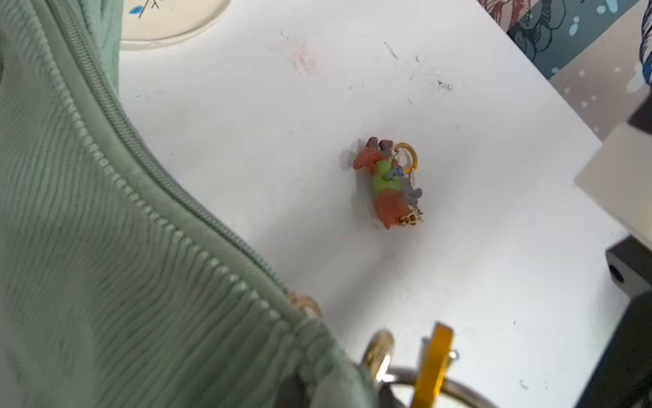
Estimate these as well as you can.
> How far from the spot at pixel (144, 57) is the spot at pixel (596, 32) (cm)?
57.1
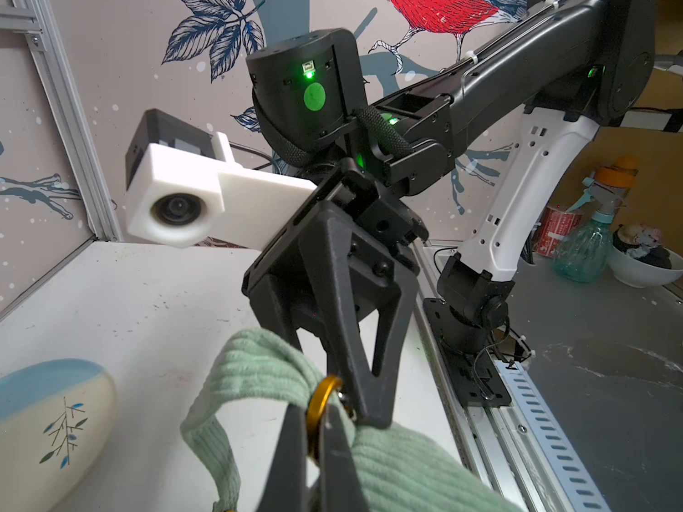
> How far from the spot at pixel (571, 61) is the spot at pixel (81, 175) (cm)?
87.8
